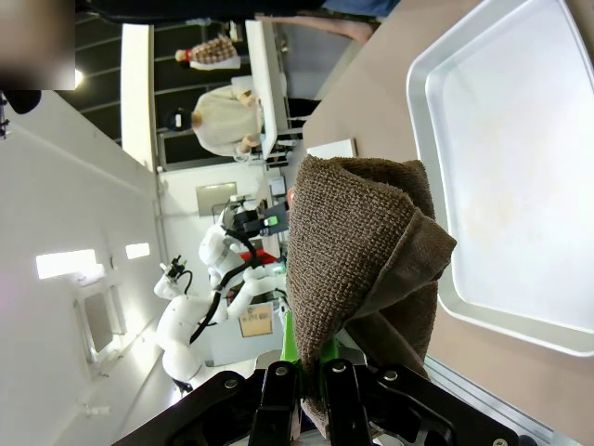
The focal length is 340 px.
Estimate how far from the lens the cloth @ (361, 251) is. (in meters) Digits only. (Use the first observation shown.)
0.11
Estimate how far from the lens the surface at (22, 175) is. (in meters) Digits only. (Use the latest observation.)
1.80
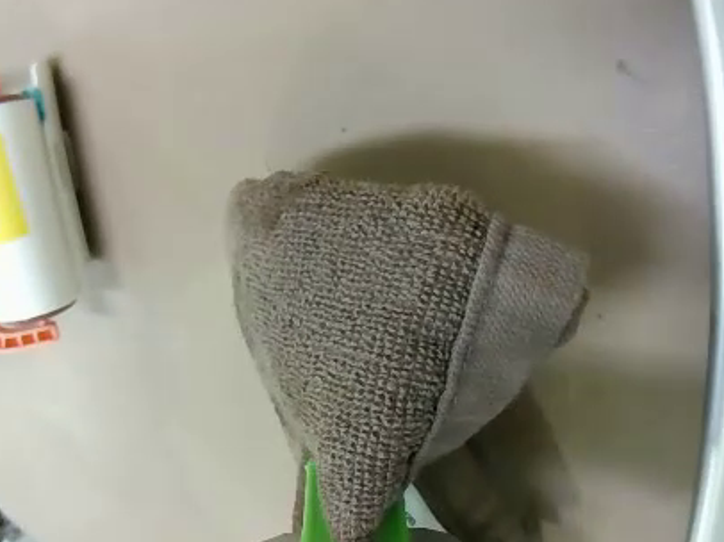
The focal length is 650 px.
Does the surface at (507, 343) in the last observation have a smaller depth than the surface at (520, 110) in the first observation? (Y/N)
Y.
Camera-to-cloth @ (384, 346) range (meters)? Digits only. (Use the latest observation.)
0.11
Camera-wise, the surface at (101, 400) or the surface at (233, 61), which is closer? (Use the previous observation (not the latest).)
surface at (101, 400)
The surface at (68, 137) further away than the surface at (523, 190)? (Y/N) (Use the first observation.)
Y.
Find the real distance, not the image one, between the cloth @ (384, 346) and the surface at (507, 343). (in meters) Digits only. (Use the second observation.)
0.02
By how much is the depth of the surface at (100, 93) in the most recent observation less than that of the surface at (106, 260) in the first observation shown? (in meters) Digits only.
2.91
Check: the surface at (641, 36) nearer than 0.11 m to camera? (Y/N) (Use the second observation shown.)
N.
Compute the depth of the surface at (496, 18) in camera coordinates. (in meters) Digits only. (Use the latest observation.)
0.16
